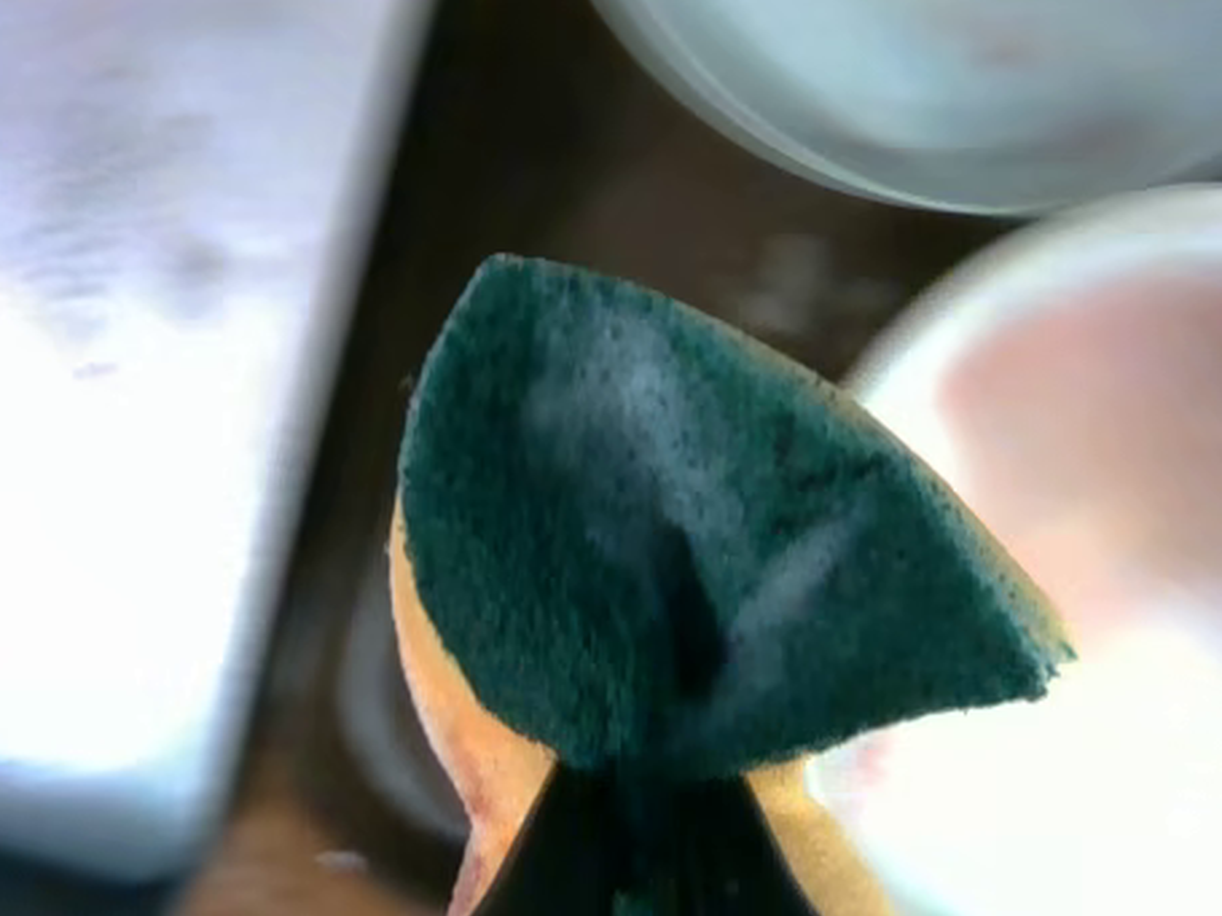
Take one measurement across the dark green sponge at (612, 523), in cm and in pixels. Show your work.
True size ≈ 5.5 cm
Edges: (413, 407), (933, 711)
Size in the image = √((933 − 413)² + (711 − 407)²) = 602 px
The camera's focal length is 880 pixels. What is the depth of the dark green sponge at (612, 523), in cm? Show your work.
Depth = focal length × true size ÷ size in the image = 880 × 5.5 ÷ 602 = 8.0 cm
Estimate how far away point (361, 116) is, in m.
0.184
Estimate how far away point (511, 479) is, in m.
0.081
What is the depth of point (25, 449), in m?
0.181
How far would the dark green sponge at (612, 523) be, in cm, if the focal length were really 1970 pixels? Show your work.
Depth = focal length × true size ÷ size in the image = 1970 × 5.5 ÷ 602 = 18.0 cm
